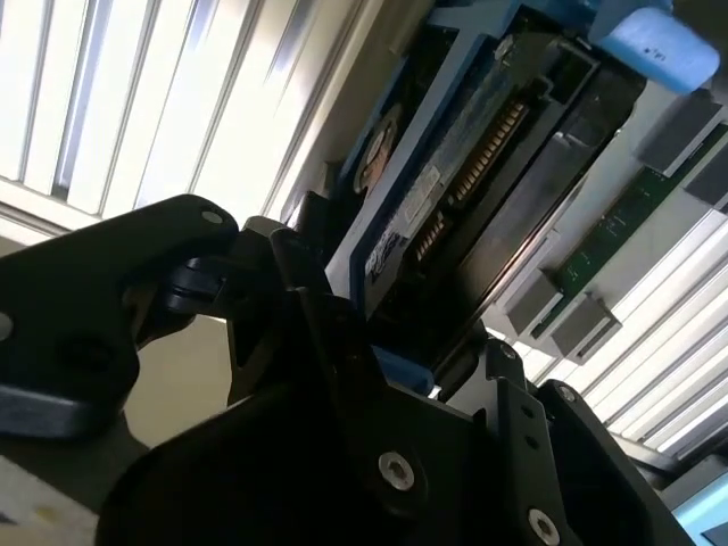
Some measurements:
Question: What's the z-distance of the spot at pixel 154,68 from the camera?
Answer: 21.7 cm

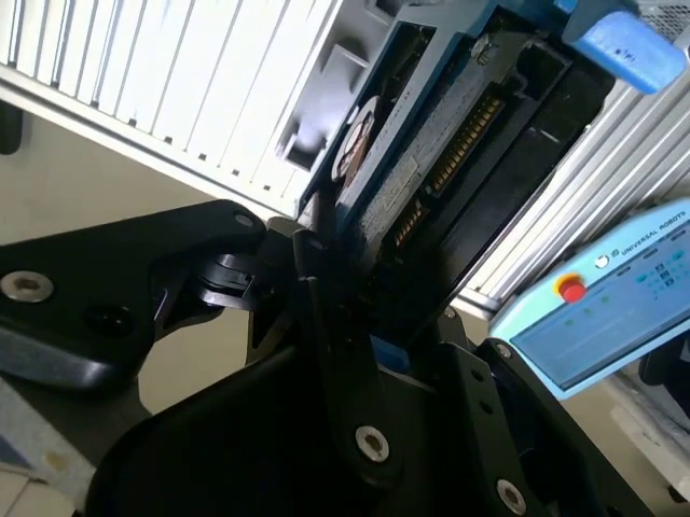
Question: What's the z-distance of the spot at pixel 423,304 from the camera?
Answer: 11.5 cm

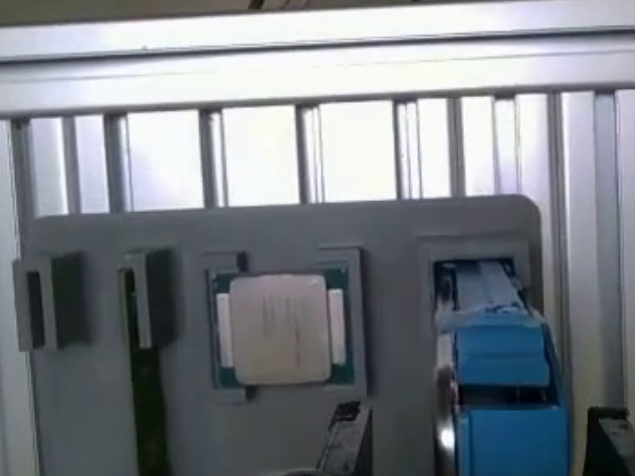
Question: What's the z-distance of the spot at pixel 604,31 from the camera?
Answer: 28.4 cm

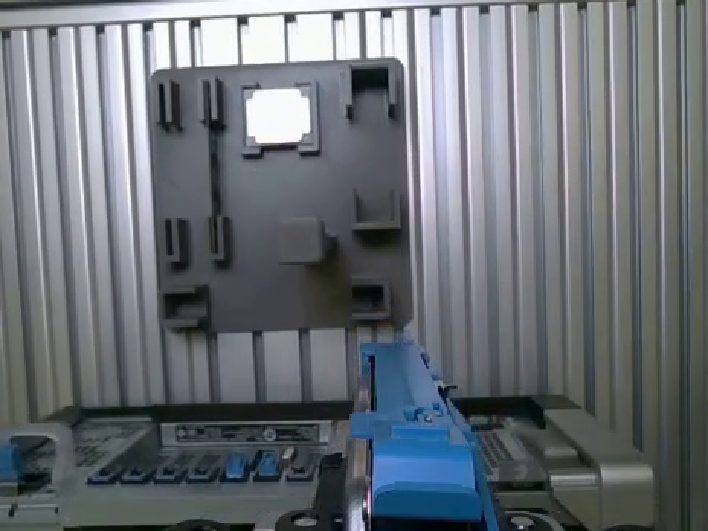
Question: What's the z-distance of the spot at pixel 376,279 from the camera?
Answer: 48.2 cm

